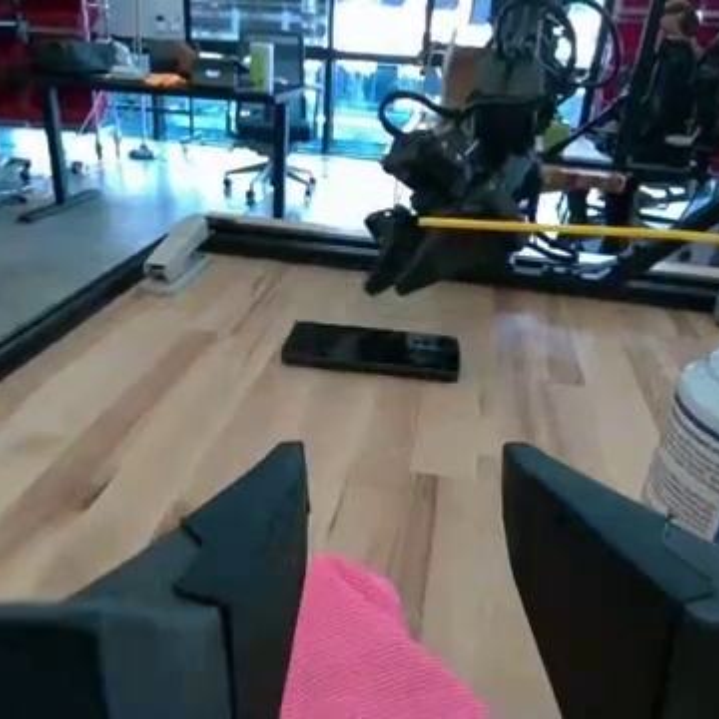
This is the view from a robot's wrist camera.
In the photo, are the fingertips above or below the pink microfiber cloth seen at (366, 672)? Above
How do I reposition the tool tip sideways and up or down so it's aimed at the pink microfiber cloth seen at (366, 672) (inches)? Left by 0 in, down by 5 in
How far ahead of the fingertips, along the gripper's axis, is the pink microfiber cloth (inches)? 4 in
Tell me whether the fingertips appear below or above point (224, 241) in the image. Below
